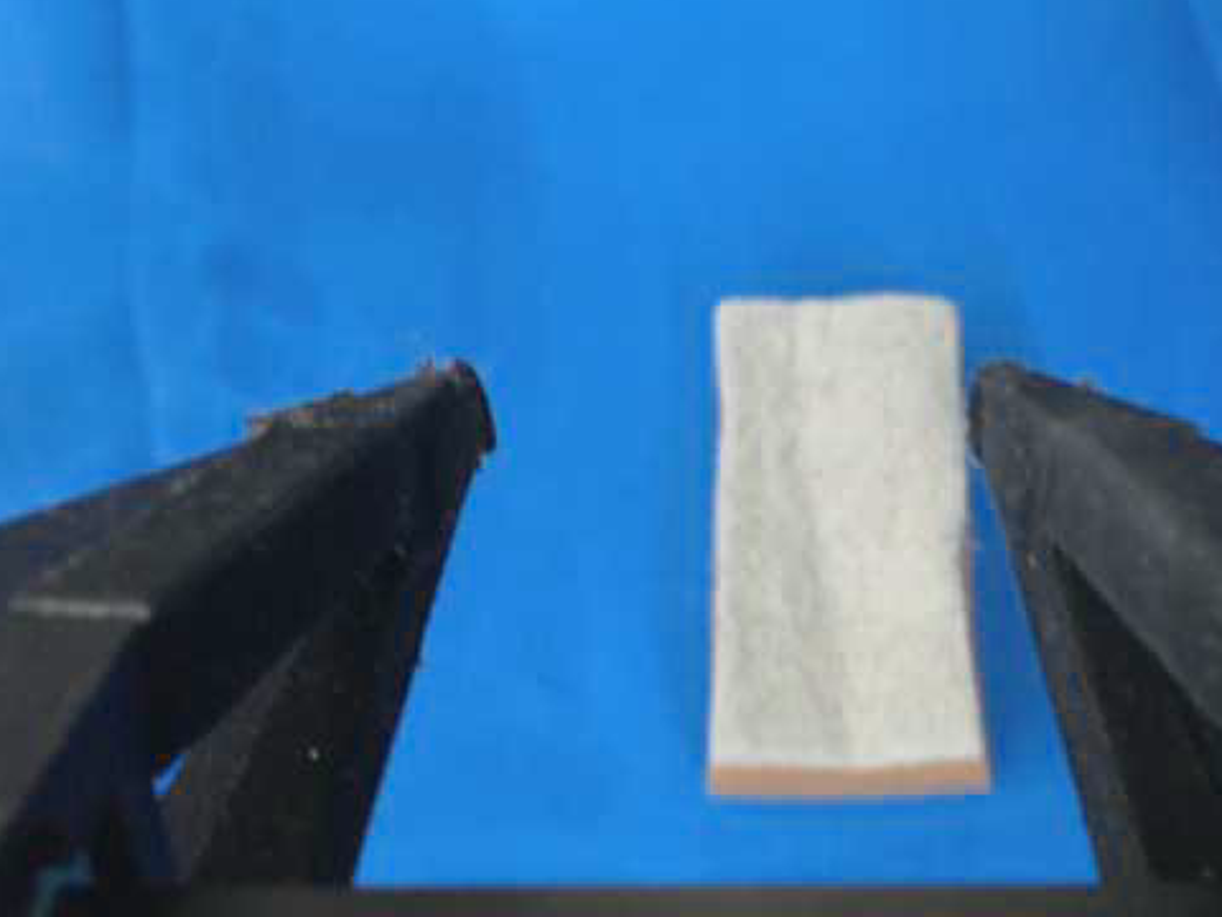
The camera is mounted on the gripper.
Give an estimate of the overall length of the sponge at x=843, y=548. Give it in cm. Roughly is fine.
Approx. 11 centimeters

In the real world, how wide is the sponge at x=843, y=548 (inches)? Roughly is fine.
Approx. 2 inches

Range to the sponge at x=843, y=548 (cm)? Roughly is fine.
Approx. 35 centimeters

